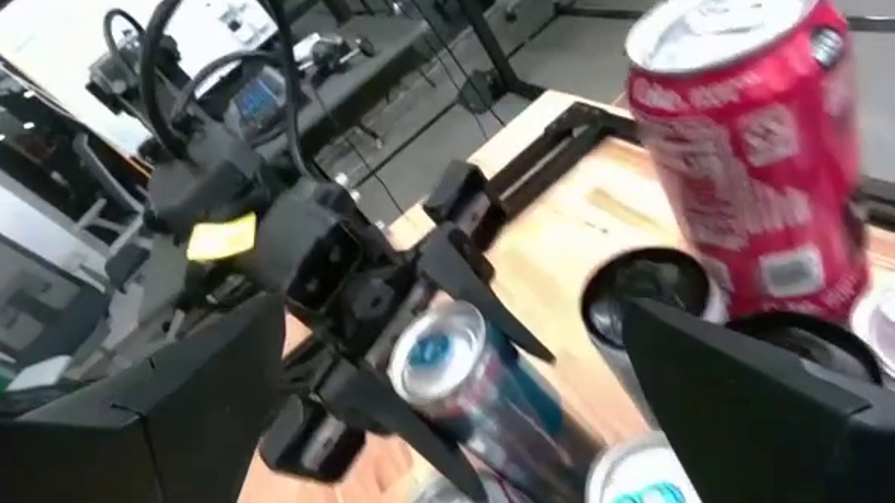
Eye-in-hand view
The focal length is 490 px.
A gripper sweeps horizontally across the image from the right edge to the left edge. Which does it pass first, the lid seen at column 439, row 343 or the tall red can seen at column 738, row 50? the tall red can
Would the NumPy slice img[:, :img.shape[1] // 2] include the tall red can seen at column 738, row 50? no
